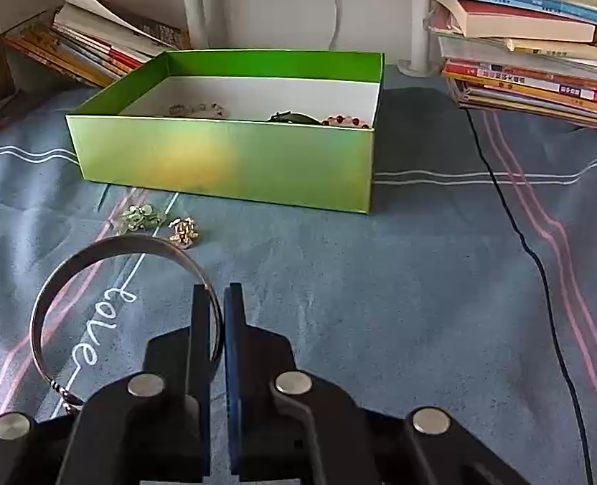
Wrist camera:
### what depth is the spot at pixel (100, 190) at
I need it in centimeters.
About 38.7 centimeters

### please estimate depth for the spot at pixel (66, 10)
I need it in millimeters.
About 490 millimeters

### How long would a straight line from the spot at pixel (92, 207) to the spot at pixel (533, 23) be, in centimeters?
About 49.2 centimeters

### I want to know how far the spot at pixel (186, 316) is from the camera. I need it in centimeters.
About 27.1 centimeters

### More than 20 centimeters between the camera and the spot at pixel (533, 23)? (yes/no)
Yes

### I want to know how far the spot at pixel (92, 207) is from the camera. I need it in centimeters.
About 36.4 centimeters

